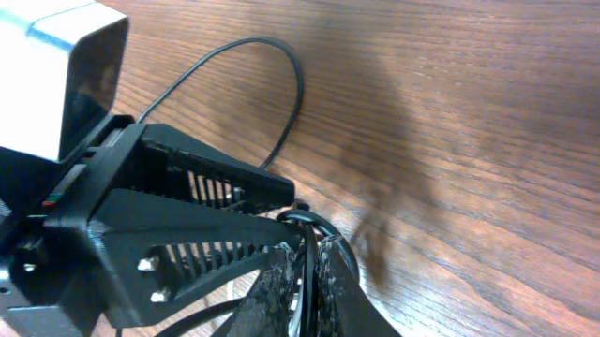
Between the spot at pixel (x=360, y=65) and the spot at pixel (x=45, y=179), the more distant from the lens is the spot at pixel (x=360, y=65).
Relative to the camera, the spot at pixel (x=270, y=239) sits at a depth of 0.13 meters.
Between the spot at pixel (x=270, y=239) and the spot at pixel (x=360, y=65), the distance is 0.18 meters.
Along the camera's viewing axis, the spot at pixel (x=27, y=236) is 0.10 meters out.
